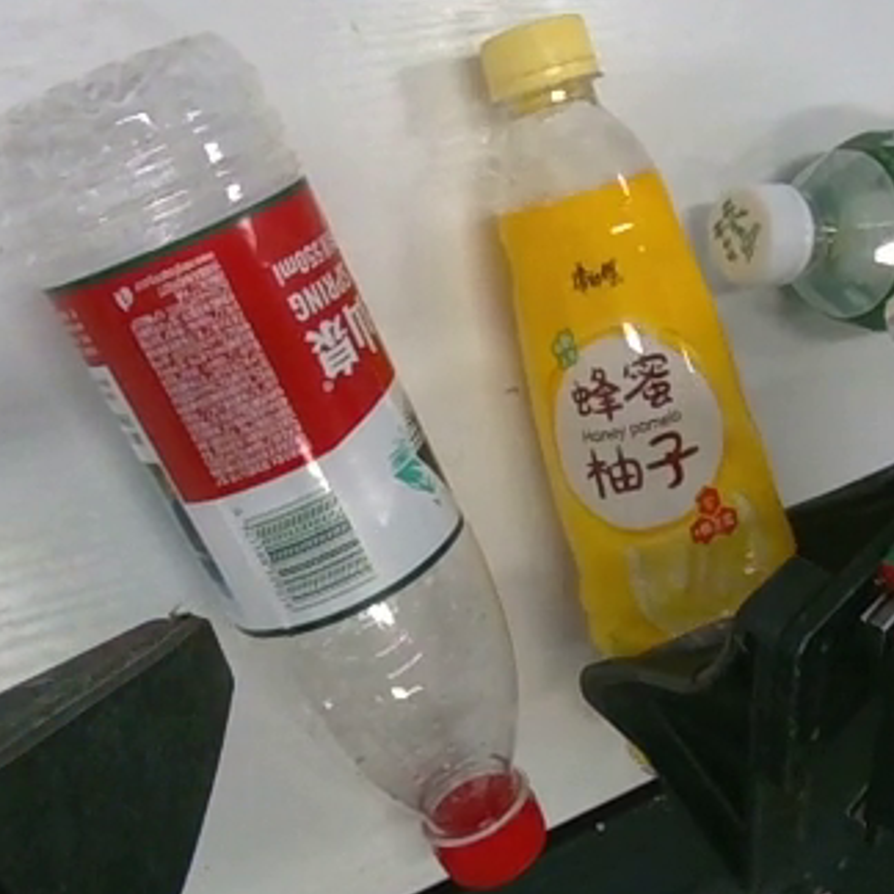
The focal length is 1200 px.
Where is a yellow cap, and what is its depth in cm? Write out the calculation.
Position in the image: (539, 56)
Opposite edges: (482, 73), (588, 41)
Size in the image = sqrt((588 - 482)**2 + (73 - 41)**2) = 111 px
True size ~ 3.1 cm
Distance = focal length * true size / size in the image = 1200 * 3.1 / 111 = 33.5 cm
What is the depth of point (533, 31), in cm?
31.6
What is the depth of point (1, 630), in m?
0.290
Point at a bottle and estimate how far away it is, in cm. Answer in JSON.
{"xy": [166, 235], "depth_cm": 24.1}
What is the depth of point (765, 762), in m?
0.276
